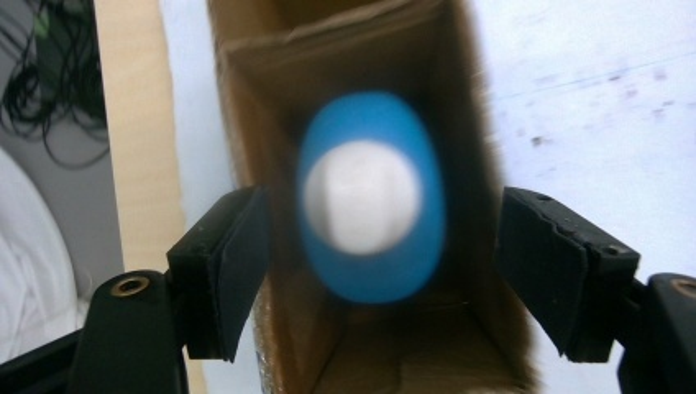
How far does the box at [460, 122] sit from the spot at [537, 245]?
roughly 0.083 metres
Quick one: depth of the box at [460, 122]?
roughly 0.154 metres
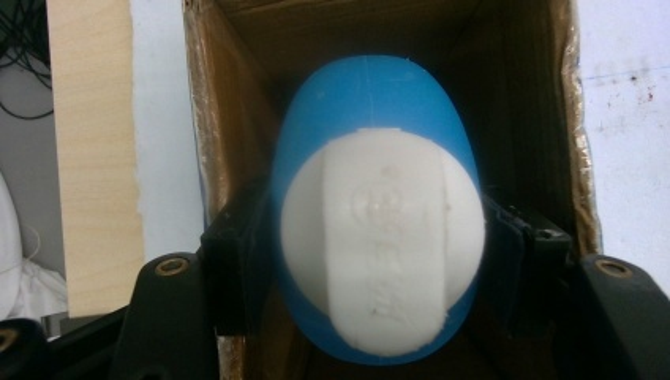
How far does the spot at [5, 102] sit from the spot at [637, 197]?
roughly 1.448 metres
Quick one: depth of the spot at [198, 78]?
roughly 0.095 metres
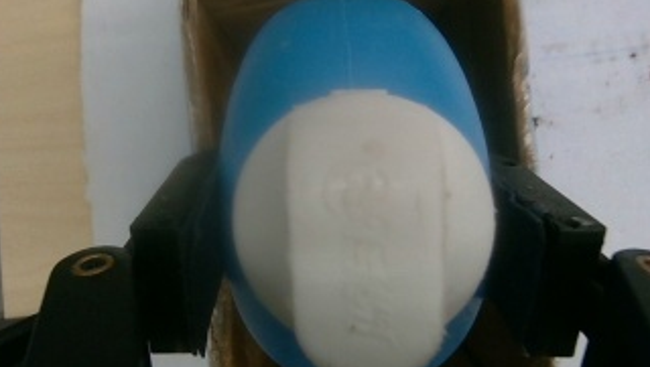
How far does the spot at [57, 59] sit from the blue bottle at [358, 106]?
roughly 0.328 metres
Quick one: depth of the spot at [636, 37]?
roughly 0.291 metres
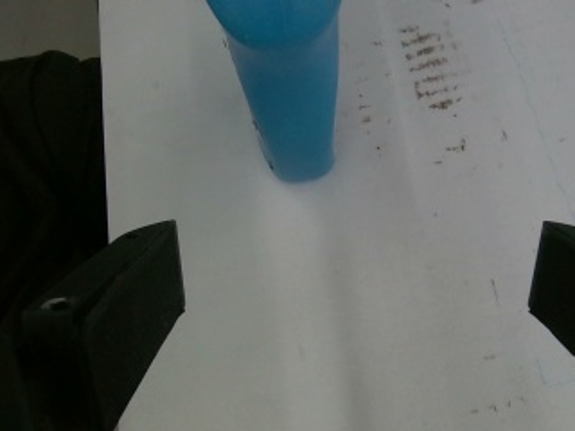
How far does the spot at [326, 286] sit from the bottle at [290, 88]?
roughly 0.125 metres
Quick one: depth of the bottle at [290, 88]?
roughly 0.170 metres
